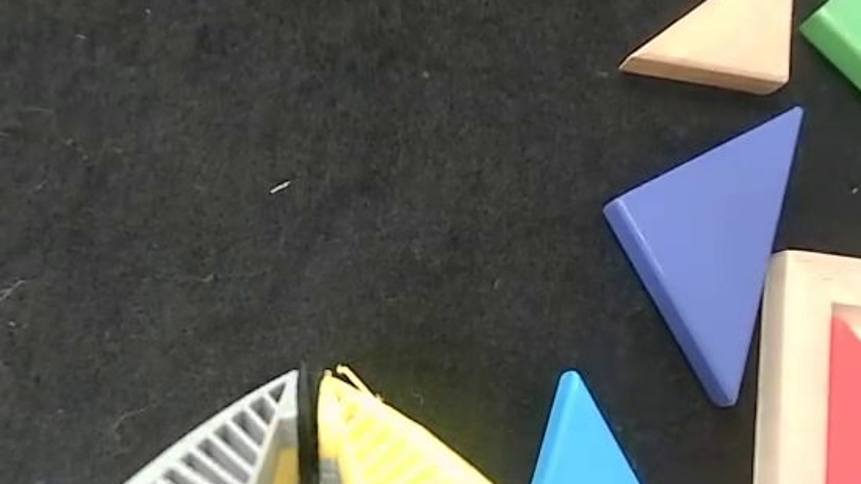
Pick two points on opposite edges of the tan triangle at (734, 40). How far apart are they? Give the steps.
True size ≈ 2.5 cm
Opposite edges: (706, 1), (771, 91)
Size in the image = √((771 - 706)² + (91 - 1)²) = 111 px
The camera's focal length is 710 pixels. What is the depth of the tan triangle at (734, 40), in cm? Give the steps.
Distance = focal length × true size / size in the image = 710 × 2.5 / 111 = 16.0 cm
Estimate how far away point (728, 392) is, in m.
0.144
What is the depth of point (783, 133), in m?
0.151
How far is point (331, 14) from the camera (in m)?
0.164
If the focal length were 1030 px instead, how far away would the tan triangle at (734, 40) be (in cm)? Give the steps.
Distance = focal length × true size / size in the image = 1030 × 2.5 / 111 = 23.2 cm
